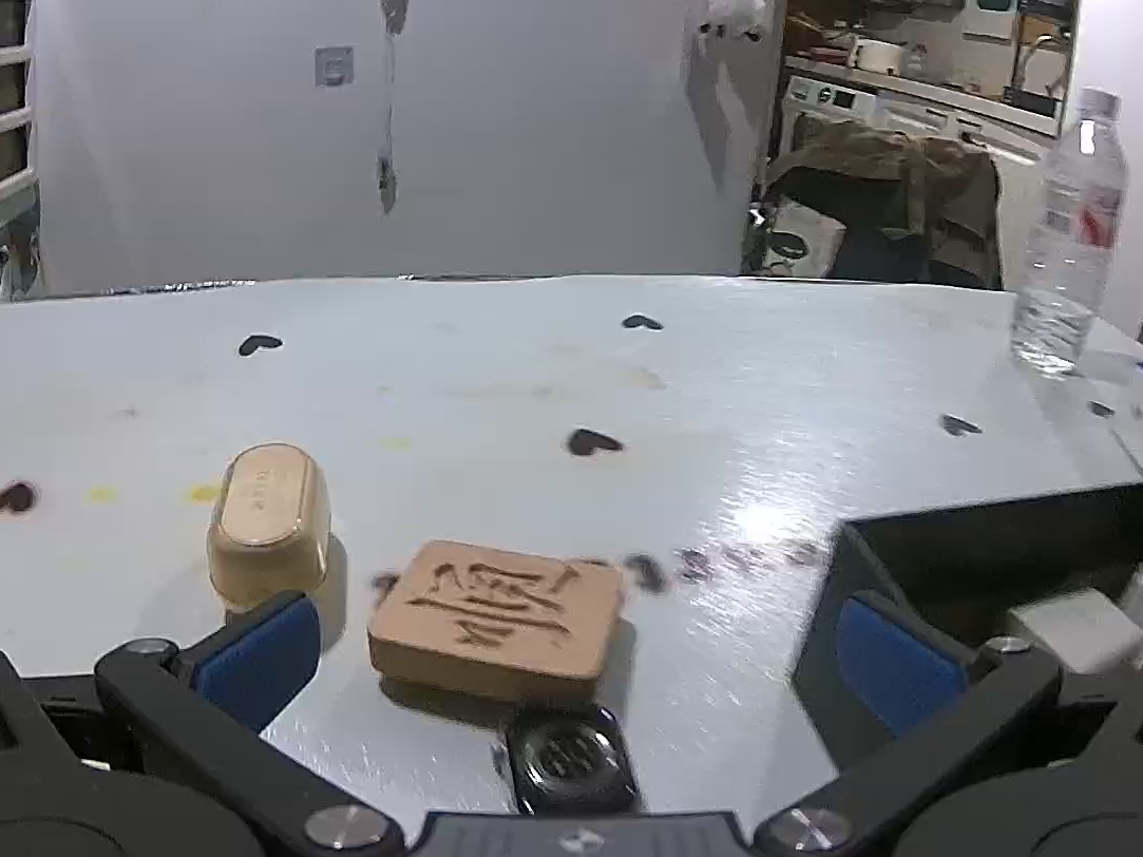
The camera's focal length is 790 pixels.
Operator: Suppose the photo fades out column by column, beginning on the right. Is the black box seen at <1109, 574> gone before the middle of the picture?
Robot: yes
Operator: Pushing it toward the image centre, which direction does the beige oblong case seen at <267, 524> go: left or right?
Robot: right
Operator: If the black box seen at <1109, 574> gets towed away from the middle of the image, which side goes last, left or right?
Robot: left
